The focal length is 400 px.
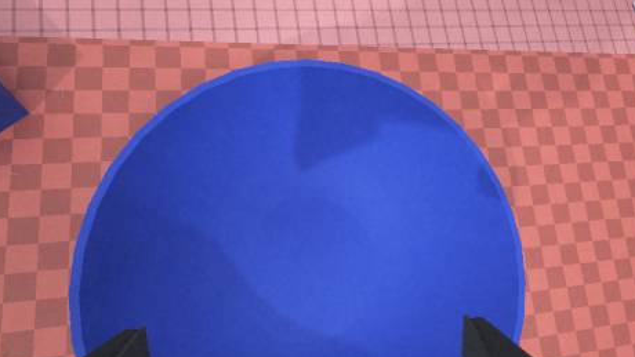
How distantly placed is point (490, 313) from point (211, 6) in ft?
0.68

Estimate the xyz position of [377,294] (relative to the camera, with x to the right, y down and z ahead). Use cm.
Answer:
(3.1, 5.8, 19.8)

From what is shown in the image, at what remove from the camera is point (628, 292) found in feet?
0.74

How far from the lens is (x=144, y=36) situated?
8.38 inches

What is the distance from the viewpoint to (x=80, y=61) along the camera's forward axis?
205 millimetres

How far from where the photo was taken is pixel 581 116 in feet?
0.81

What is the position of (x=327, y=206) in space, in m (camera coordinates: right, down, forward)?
(0.006, 0.014, 0.204)

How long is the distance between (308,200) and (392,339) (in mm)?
79

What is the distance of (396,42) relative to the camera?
236mm

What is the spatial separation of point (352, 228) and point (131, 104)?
0.412ft

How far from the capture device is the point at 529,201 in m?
0.23

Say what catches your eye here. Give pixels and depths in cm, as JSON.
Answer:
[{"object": "bowl", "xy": [298, 255], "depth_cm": 19.6}]

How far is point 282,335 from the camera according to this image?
0.19 meters

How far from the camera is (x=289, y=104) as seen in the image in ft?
0.59
